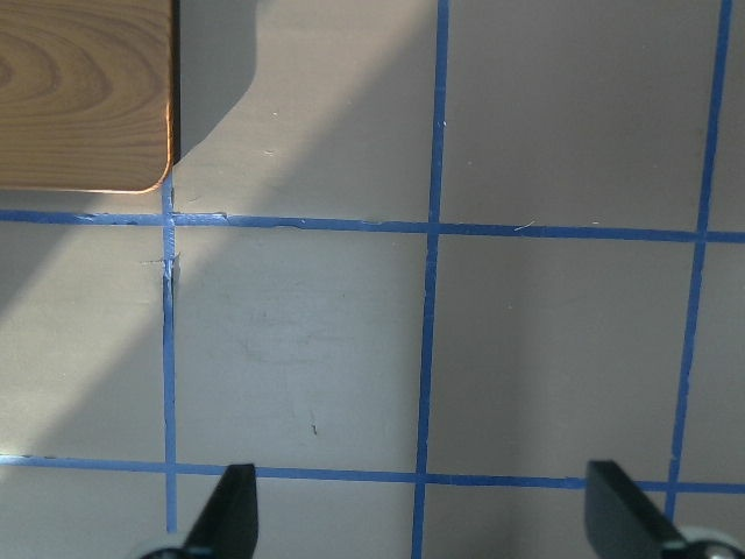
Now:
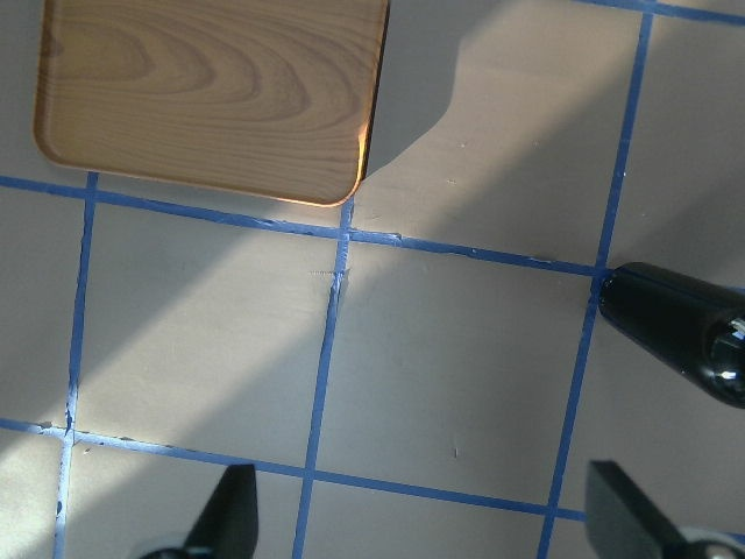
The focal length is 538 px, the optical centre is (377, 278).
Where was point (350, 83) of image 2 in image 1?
[149, 62]
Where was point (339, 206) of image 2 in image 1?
[157, 191]
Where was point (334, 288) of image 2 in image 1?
[166, 276]
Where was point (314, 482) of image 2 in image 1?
[177, 476]
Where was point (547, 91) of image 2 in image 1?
[353, 46]
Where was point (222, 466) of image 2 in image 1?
[83, 470]
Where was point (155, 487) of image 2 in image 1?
[20, 498]
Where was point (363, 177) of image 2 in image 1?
[177, 158]
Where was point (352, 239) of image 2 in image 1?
[176, 223]
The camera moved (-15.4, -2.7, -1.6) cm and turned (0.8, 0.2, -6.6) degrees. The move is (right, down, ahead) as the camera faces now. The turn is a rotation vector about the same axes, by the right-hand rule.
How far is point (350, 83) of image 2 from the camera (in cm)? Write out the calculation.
Match in image 1: (149, 62)
Lens distortion: small
Without the rotation = (149, 62) rotated by (-0.8, -0.2, 6.6) degrees = (174, 46)
Shift in x = 174 - 350 = -176 px
Pixels from centre = 174 - 377 = -203 px
Depth = (focal length · move right - pixels from centre · move ahead) / shift = (538 · (-15.4) - (-203) · (-1.6)) / (-176) = (-8285.2 - 324.8) / (-176) = -8610 / (-176) = 48.9 cm
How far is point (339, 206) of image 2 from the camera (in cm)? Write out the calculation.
Match in image 1: (157, 191)
Lens distortion: small
Without the rotation = (157, 191) rotated by (-0.8, -0.2, 6.6) degrees = (166, 174)
Shift in x = 166 - 339 = -173 px
Pixels from centre = 166 - 377 = -211 px
Depth = (focal length · move right - pixels from centre · move ahead) / shift = (538 · (-15.4) - (-211) · (-1.6)) / (-173) = (-8285.2 - 337.6) / (-173) = -8622.8 / (-173) = 49.8 cm
